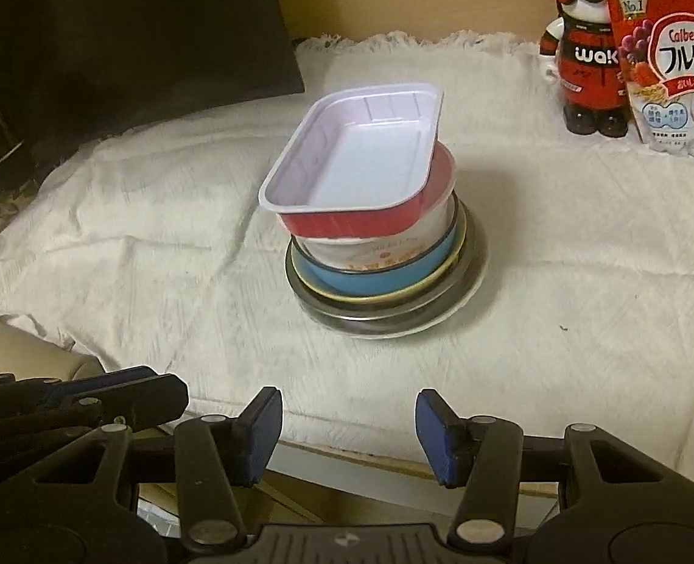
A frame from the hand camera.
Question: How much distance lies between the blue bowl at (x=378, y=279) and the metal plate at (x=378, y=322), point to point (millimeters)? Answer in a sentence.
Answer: Measured in 3D, the distance from the blue bowl at (x=378, y=279) to the metal plate at (x=378, y=322) is 38 millimeters.

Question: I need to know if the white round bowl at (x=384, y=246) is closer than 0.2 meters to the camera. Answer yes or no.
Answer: No.

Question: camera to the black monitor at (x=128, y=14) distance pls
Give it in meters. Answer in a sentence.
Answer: The z-distance from the camera to the black monitor at (x=128, y=14) is 0.564 meters.

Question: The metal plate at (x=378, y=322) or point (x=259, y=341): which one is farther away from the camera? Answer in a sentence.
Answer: In terms of distance to the camera, between the metal plate at (x=378, y=322) and point (x=259, y=341) the larger belongs to point (x=259, y=341).

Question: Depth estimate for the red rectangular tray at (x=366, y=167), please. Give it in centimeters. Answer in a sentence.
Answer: The red rectangular tray at (x=366, y=167) has a depth from the camera of 35.7 centimeters.

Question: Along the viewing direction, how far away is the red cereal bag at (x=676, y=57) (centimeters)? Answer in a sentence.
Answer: The distance from the camera to the red cereal bag at (x=676, y=57) is 37.3 centimeters.

